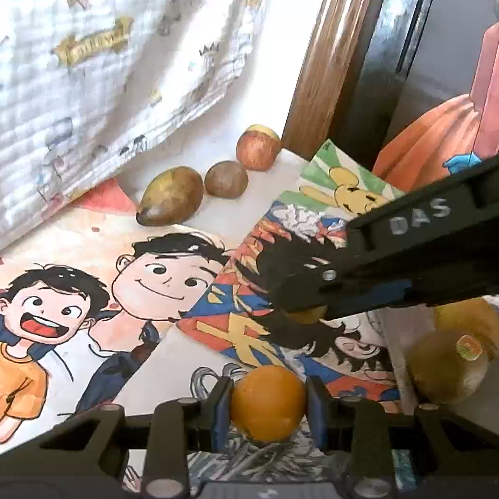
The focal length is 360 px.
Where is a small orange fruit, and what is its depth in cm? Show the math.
Location: (267, 400)
Edge pixels: (236, 384), (300, 422)
Apparent size = sqrt((300 - 236)^2 + (422 - 384)^2) = 74 px
Physical size: about 2.8 cm
Depth = focal length * physical size / apparent size = 360 * 2.8 / 74 = 13.6 cm
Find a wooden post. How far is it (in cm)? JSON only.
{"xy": [323, 59], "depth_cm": 47.8}
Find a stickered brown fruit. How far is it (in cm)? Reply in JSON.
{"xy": [450, 367], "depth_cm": 20.3}
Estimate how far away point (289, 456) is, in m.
0.170
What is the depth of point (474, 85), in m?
0.598
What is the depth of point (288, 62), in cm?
49.7
